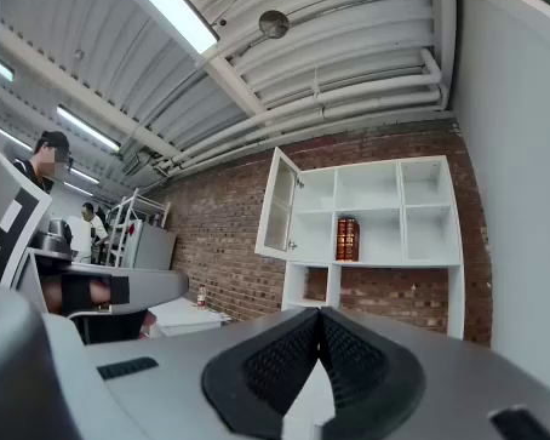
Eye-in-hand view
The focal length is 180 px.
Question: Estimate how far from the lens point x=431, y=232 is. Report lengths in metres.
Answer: The camera is 0.886 m from point x=431, y=232.

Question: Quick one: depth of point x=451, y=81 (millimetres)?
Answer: Point x=451, y=81 sits about 875 mm away.

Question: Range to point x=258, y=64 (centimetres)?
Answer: Approximately 149.4 cm.

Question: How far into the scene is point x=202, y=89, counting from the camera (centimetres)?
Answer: Approximately 190.2 cm.

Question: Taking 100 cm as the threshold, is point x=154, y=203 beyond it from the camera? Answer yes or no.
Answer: yes

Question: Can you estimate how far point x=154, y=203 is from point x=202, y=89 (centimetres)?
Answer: Just about 202.7 cm.

